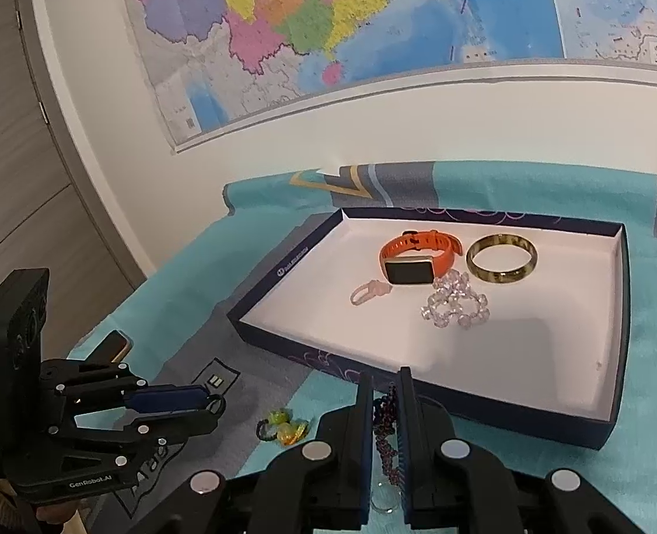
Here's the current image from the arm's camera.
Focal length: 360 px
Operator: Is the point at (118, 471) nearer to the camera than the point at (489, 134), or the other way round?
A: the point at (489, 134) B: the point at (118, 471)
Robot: B: the point at (118, 471)
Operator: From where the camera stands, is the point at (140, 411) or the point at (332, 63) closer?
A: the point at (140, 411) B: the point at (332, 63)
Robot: A: the point at (140, 411)
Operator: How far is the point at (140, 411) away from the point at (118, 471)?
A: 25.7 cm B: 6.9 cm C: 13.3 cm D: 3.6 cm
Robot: B: 6.9 cm
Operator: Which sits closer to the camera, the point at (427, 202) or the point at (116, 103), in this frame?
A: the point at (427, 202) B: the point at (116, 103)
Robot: A: the point at (427, 202)
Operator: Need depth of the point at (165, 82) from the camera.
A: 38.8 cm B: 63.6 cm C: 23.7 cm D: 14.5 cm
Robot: B: 63.6 cm
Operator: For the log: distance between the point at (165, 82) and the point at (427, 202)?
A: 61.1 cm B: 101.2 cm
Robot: A: 61.1 cm
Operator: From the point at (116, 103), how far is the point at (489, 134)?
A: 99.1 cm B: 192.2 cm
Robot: A: 99.1 cm
